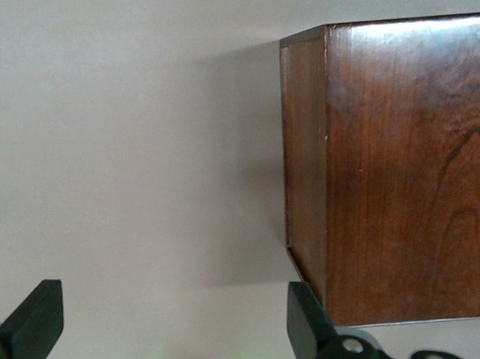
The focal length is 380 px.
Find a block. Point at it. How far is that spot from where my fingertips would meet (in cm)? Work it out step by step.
Where the fingertips would meet: pixel (174, 301), depth ≈ 16.4 cm
Block: pixel (396, 106), depth ≈ 39.1 cm
Forward = object depth − fingertip depth = 39.1 − 16.4 = 22.7 cm
Right of the fingertips ≈ 21.3 cm
Down from the fingertips ≈ -11.5 cm
Straight-line distance = √(forward² + right² + down²) = √(22.7² + 21.3² + (-11.5)²) = 33.2 cm
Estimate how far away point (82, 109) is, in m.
0.603
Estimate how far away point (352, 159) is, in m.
0.402
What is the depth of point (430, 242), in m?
0.423
